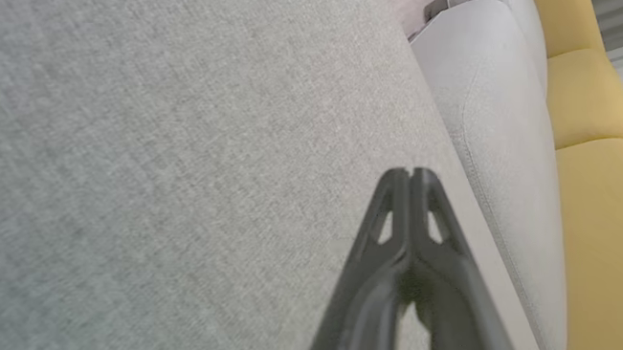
Q: Depth reading at the surface at 485,123 (cm)?
A: 66.6 centimetres.
Q: How far into the scene is the surface at 369,99, counting from the camera (cm)?
A: 27.7 centimetres.
Q: Depth estimate for the surface at 326,149, please. I need it in cm.
A: 22.7 centimetres.
Q: Measure how far the surface at 485,123 and the surface at 369,99 are from each other. I need it in cm.
A: 44.9 centimetres.
Q: Can you see whether the surface at 323,73 or the surface at 69,337 is farther from the camera?
A: The surface at 323,73.
Q: How far does the camera sit from the surface at 230,281 (cm)?
A: 16.7 centimetres.
Q: Estimate the true distance between the surface at 323,73 and the surface at 69,337. I need it in cm.
A: 16.0 centimetres.
Q: How far into the scene is the surface at 105,166, counting from the camera (cm)?
A: 14.3 centimetres.
